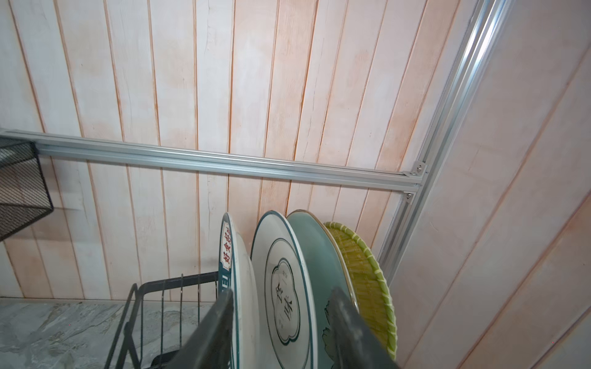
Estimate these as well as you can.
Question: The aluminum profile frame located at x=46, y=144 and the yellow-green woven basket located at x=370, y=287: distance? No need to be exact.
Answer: About 0.56 m.

